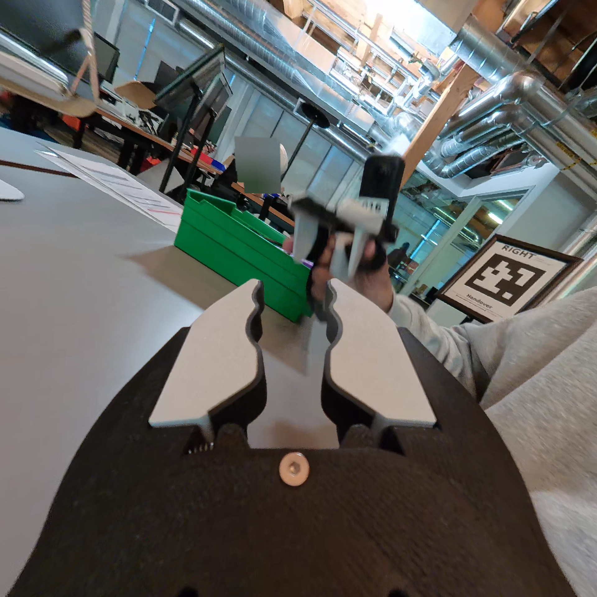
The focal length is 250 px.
Q: Is the surface at [204, 268] nearer to the point the photo was taken from than the surface at [404, 363]?
A: No.
Q: How far off is the surface at [77, 470] from whoever took this picture?
A: Close to 5.3 cm.
Q: If you measured straight from the surface at [77, 470] to the surface at [204, 268] with a ruler, what would you get?
A: Roughly 41.7 cm.
Q: How far does the camera sit from the surface at [162, 274]?
A: Maybe 34.5 cm.
Q: For my depth test, please say which of the surface at [594, 321] and the surface at [222, 19] is the farther object.
A: My answer is the surface at [222, 19].
Q: Compute the depth of the surface at [364, 12] in camera coordinates.
A: 321.9 cm, roughly.
